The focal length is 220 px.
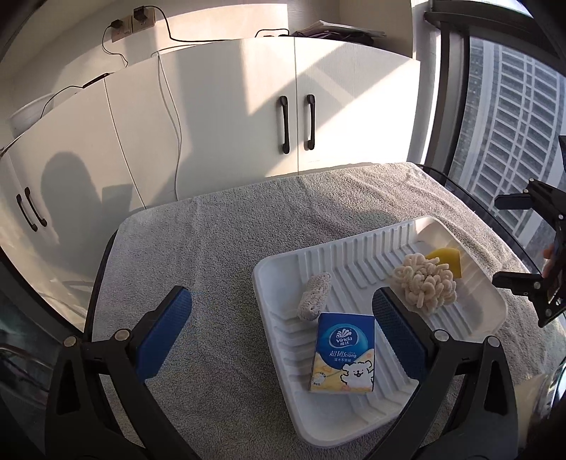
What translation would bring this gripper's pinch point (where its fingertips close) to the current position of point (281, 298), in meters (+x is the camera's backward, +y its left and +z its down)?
(-0.093, 0.000, 0.042)

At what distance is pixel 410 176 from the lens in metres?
0.422

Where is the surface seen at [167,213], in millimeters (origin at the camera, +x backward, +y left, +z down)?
(-359, 208, -23)

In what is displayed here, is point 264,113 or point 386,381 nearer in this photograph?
point 386,381

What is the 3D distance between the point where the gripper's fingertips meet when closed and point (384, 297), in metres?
0.062

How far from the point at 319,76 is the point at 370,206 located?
0.965ft

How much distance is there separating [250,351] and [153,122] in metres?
0.423

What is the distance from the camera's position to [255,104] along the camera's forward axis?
0.389 meters

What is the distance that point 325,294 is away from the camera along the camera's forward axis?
20.3 centimetres

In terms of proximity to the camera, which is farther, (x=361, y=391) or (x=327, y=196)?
(x=327, y=196)

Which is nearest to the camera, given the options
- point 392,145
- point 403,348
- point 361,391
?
point 403,348

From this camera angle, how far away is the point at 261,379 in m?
0.162

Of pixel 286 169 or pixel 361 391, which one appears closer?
pixel 361 391

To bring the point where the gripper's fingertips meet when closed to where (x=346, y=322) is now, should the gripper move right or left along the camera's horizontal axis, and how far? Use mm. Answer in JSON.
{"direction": "right", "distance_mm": 59}

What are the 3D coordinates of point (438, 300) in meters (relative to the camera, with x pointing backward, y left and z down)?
(-0.181, -0.169, 0.080)

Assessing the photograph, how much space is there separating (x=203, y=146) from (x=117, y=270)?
0.291m

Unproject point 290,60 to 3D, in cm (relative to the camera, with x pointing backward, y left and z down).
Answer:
(-34.6, -2.0, -33.2)

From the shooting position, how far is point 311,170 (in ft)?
1.727

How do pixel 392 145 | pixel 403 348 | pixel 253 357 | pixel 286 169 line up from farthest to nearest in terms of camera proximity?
1. pixel 392 145
2. pixel 286 169
3. pixel 253 357
4. pixel 403 348

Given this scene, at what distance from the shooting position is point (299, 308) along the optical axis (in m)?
0.199

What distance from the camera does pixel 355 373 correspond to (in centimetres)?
13.9

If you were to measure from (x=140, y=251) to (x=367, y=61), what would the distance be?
604mm

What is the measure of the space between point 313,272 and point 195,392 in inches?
7.28

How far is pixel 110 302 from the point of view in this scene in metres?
0.218

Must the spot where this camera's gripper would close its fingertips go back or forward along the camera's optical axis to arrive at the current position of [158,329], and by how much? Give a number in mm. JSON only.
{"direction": "back", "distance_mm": 60}

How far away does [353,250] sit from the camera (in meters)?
0.254

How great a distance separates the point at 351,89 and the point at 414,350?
0.520m
